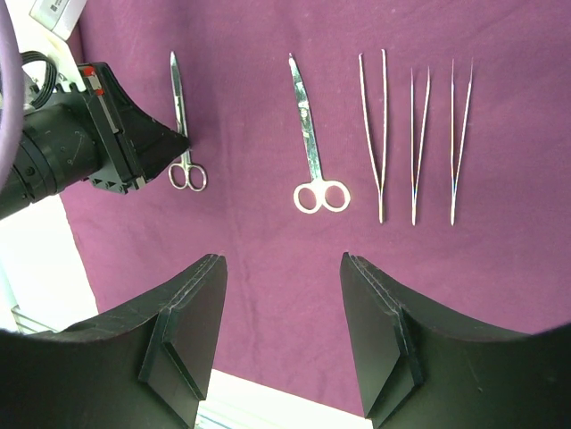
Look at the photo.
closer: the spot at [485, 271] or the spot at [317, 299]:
the spot at [485, 271]
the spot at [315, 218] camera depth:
325 mm
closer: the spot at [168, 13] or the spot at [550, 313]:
the spot at [550, 313]
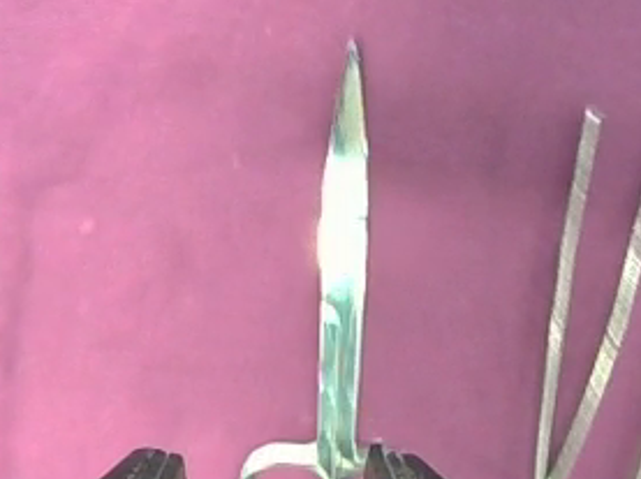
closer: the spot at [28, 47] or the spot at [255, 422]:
the spot at [28, 47]
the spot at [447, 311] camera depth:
230 mm
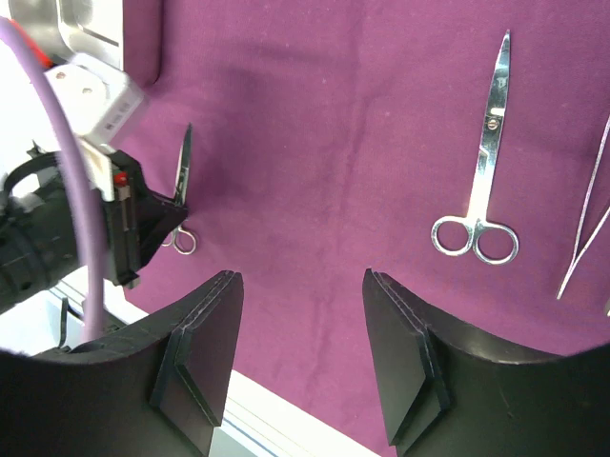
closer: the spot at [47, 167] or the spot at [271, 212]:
the spot at [47, 167]
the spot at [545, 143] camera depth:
203 mm
